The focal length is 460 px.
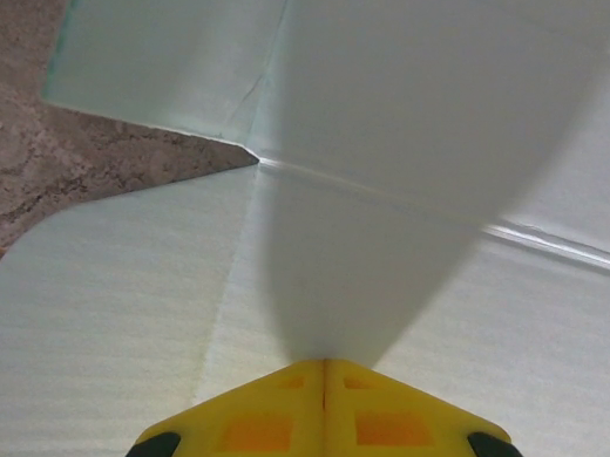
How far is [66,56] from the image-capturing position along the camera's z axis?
0.079 meters

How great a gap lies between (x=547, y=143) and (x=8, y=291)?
10.9cm

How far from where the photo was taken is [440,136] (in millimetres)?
90

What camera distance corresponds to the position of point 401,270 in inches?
3.71

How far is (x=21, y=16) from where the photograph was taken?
77mm

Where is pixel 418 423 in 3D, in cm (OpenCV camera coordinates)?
(1.7, 2.9, 6.9)

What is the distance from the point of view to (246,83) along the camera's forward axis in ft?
0.275

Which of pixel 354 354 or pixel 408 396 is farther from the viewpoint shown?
pixel 354 354

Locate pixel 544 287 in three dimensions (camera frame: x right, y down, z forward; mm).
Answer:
(52, 13, 99)

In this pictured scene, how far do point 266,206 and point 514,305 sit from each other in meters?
0.058

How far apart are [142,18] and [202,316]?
56 millimetres

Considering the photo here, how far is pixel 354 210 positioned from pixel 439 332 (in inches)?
1.29

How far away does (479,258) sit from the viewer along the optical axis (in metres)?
0.096

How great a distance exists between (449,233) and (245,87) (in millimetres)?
50

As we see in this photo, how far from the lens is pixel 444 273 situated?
0.096 meters

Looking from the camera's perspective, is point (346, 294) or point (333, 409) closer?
point (333, 409)

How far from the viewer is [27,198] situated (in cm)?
8.3

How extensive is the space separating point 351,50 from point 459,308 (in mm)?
57

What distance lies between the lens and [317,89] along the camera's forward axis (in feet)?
0.281

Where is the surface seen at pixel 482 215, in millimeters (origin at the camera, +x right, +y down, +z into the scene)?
(37, -3, 94)

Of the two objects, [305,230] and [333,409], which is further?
[305,230]
